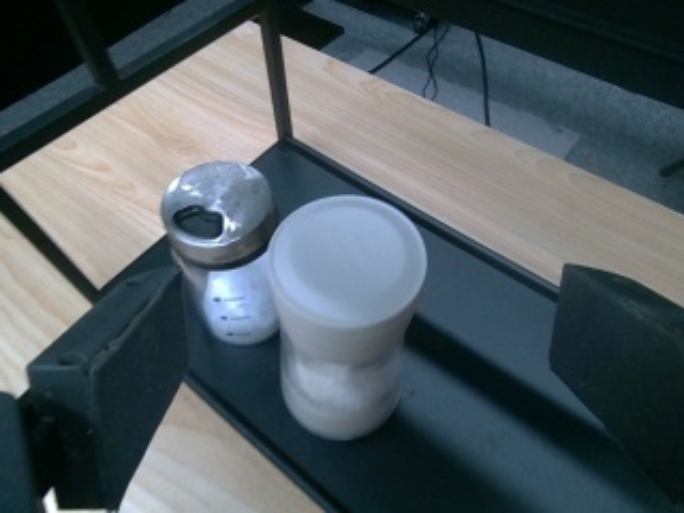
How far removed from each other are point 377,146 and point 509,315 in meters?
0.18

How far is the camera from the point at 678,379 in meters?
0.07

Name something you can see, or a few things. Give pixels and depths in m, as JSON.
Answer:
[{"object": "dark bottom tray", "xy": [494, 353], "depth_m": 0.283}, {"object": "tall white-capped container", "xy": [343, 311], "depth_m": 0.149}, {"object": "smaller shaker", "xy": [225, 251], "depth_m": 0.206}]

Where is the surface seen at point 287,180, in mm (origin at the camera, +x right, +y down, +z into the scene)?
(-43, -59, 362)

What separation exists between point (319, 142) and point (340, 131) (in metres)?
0.02

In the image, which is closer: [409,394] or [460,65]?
[409,394]

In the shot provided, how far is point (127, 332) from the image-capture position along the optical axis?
2.68 inches

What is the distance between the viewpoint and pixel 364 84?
451 mm

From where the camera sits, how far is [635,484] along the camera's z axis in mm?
243

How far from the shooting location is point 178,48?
0.832ft

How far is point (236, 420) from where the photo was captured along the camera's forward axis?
0.26 meters

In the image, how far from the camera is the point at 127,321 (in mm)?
70

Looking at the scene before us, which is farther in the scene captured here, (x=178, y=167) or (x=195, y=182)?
(x=178, y=167)

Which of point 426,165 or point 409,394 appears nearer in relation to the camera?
point 409,394

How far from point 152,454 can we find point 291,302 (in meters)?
0.17

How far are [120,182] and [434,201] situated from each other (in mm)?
257

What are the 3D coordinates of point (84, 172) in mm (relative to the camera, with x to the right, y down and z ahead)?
(-219, -72, 386)

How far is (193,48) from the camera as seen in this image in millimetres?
261
